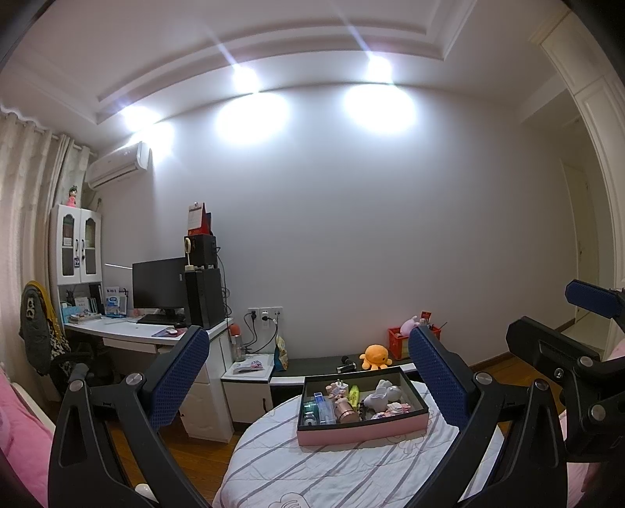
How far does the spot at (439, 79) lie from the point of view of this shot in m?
Looks like 1.45 meters.

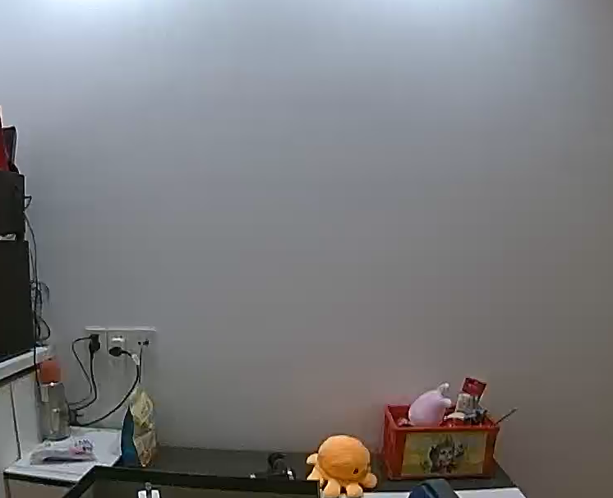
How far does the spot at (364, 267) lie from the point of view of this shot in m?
Looks like 1.51 meters.

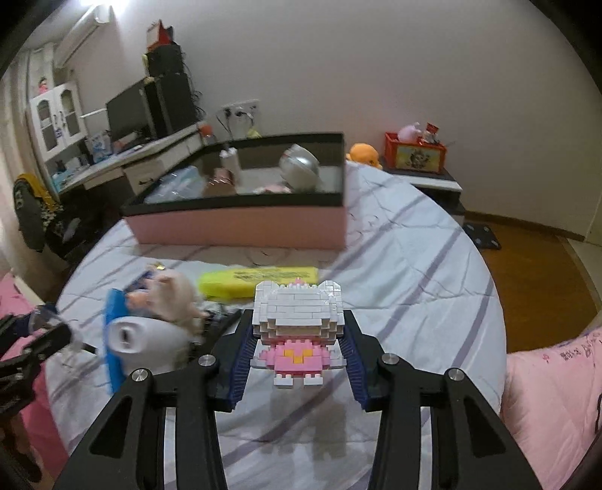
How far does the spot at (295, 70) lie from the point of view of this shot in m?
Looks like 0.95 meters.

